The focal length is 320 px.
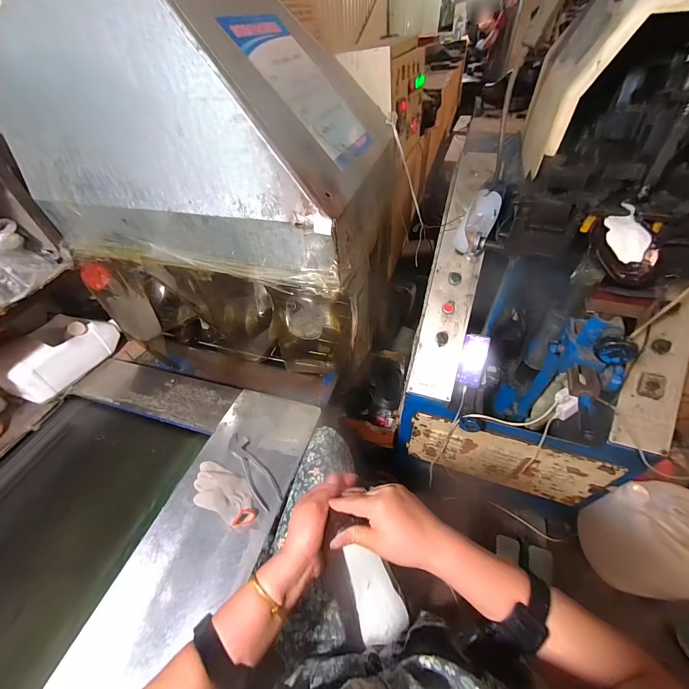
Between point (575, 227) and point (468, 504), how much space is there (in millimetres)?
1008

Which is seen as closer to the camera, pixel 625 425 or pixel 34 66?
pixel 34 66

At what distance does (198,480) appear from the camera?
65.9 cm

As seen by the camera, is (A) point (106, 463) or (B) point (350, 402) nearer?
(A) point (106, 463)

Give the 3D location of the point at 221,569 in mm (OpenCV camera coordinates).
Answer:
(-217, 396, 558)

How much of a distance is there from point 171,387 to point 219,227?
48.1cm

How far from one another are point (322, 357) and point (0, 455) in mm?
846

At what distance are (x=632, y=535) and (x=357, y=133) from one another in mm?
1437

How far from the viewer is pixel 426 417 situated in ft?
3.28

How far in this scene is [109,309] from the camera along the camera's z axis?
3.070 ft

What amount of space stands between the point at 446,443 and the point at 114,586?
2.918 ft

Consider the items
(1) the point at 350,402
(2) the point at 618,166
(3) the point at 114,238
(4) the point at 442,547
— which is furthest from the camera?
(1) the point at 350,402

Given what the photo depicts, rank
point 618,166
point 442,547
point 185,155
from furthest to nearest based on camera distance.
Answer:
point 618,166 → point 185,155 → point 442,547

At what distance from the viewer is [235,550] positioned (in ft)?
1.90

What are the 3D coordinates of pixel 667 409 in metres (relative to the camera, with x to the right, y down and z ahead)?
(0.815, 0.163, 0.801)

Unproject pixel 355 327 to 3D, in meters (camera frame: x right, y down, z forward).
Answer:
(0.027, -0.043, 0.811)

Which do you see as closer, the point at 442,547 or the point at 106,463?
the point at 442,547

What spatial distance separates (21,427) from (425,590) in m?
1.02

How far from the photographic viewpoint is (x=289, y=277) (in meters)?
0.67

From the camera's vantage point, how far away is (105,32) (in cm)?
51.6

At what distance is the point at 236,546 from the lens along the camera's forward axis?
0.58m

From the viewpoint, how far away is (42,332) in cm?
87.2

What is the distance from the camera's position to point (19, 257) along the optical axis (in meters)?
0.73
